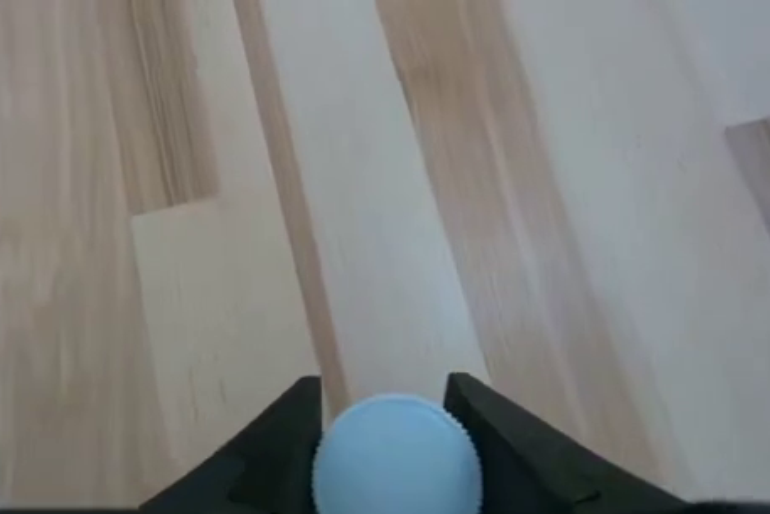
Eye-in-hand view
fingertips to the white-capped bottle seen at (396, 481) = 3.0 cm.
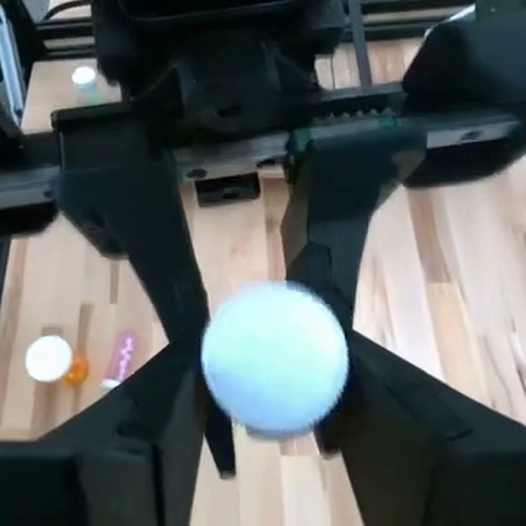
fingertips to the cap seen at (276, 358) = 2.7 cm.
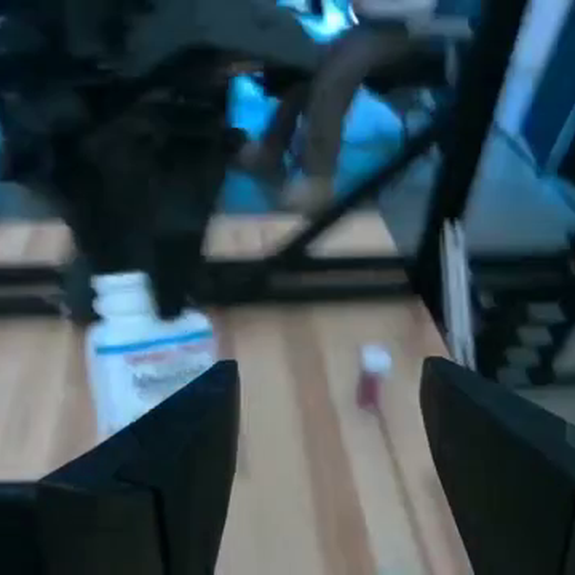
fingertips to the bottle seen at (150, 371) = 11.5 cm.
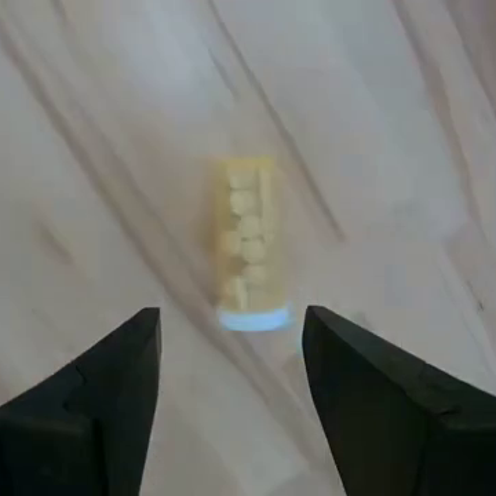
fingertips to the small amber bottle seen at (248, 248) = 7.3 cm.
